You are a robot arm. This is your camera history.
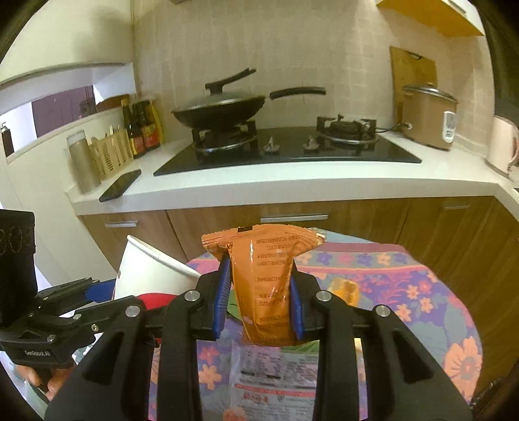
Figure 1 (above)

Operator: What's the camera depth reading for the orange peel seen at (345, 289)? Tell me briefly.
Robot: Depth: 0.235 m.
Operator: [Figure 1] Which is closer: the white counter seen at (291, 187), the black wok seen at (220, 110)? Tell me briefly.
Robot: The white counter, it seems.
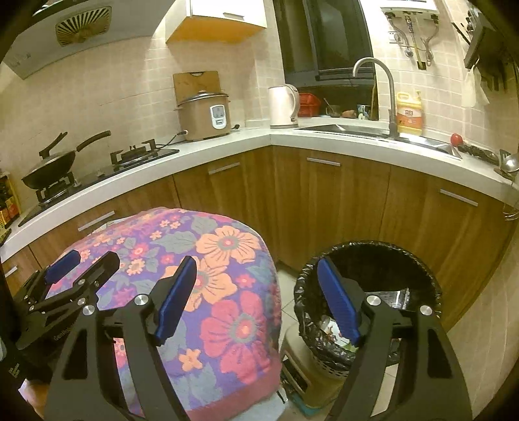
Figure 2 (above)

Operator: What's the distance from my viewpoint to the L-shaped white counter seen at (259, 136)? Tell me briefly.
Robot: The L-shaped white counter seen at (259, 136) sits about 0.793 m away.
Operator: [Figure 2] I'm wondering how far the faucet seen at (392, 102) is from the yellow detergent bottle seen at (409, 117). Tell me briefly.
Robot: It comes to 0.126 m.
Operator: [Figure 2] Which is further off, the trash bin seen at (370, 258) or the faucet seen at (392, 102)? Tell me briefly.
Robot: The farther one is the faucet.
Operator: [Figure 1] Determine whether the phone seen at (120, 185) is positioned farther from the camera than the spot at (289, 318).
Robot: yes
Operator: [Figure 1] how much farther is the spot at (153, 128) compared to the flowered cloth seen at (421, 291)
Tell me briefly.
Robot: Depth difference is 0.543 m.
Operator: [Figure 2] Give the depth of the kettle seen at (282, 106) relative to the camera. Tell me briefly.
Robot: Roughly 0.925 m from the viewpoint.
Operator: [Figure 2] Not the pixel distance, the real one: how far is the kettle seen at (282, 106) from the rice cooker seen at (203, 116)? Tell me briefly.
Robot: It comes to 0.399 m.
